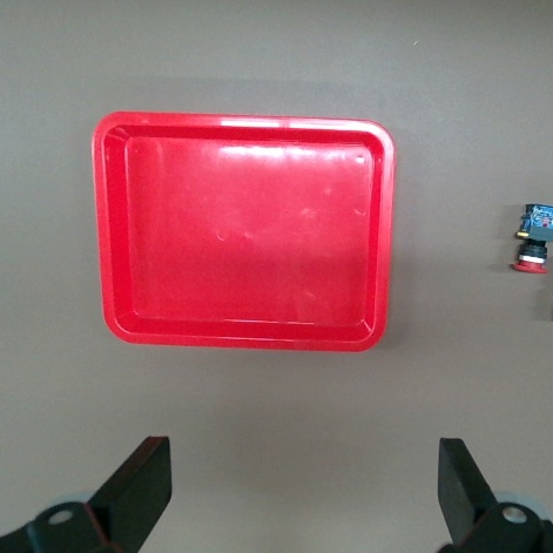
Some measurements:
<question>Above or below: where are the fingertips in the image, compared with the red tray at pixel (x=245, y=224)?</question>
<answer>Below</answer>
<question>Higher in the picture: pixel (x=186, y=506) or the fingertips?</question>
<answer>The fingertips</answer>
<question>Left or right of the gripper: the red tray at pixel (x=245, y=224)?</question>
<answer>Left</answer>
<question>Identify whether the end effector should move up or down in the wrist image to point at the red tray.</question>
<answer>Up</answer>
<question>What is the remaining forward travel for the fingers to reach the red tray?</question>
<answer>Around 38.5 cm</answer>
